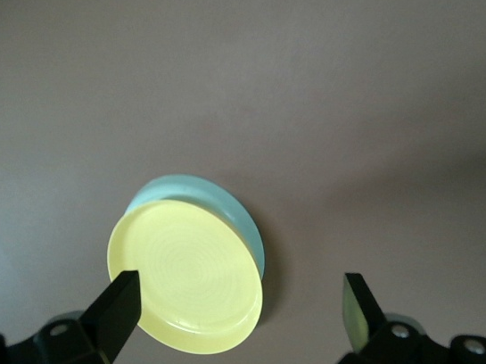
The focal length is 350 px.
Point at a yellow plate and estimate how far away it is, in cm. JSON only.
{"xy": [187, 283], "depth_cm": 37.0}
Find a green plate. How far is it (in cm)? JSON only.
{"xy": [215, 194], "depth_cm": 36.7}
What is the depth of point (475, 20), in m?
0.279
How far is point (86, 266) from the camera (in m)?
0.457
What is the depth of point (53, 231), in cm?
46.4
